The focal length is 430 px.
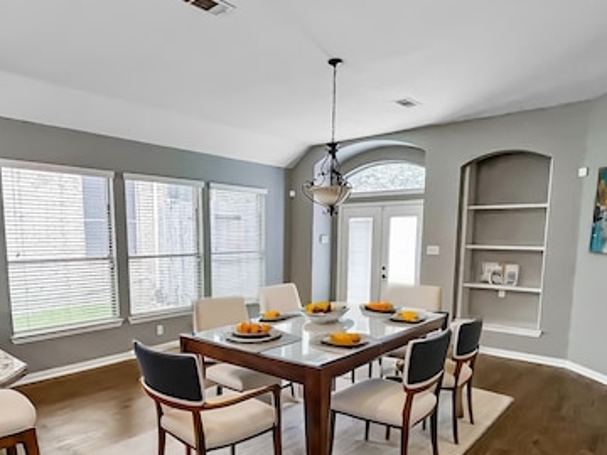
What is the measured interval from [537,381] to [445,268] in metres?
1.69

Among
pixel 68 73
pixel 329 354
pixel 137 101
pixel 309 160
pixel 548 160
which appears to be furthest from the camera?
pixel 309 160

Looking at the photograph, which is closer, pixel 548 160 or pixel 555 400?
pixel 555 400

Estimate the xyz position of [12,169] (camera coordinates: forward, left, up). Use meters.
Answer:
(3.91, 2.72, 0.52)

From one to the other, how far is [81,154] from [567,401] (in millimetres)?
5155

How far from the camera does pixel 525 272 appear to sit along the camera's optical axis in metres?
5.34

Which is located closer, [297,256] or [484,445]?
[484,445]

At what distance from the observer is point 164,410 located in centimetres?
220

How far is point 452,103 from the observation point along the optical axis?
477 centimetres

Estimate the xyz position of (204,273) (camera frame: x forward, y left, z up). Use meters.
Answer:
(5.65, 1.35, -0.65)

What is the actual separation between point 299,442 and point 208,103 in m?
3.35

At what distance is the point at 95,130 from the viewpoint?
450 centimetres

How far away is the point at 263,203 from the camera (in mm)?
6565

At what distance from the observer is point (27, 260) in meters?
3.97

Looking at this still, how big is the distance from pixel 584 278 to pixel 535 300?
76 cm

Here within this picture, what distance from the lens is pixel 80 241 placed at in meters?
4.37

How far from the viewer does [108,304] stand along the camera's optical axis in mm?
4589

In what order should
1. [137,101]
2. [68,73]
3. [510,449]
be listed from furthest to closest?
[137,101] > [68,73] > [510,449]

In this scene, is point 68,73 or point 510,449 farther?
point 68,73

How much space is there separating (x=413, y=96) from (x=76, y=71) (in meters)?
3.06

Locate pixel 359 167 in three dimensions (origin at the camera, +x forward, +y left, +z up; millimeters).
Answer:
(6762, -807, 835)

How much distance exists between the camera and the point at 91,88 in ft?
12.9

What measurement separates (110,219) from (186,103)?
1484mm
